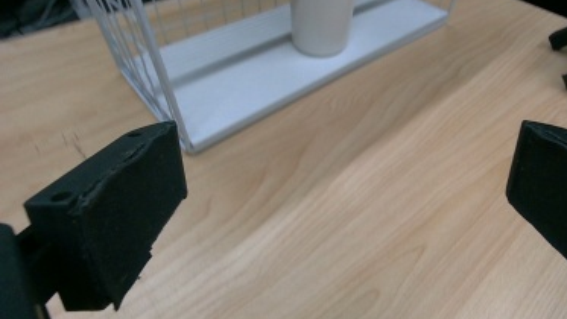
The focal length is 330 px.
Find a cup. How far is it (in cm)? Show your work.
Pixel: (323, 3)
Edge pixels: (291, 7), (353, 7)
Apparent size = 353 - 291 = 62 px
True size ≈ 6.3 cm
Distance = focal length × true size / apparent size = 330 × 6.3 / 62 = 33.5 cm
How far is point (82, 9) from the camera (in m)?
1.611
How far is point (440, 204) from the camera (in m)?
0.267
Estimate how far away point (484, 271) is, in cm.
23.1
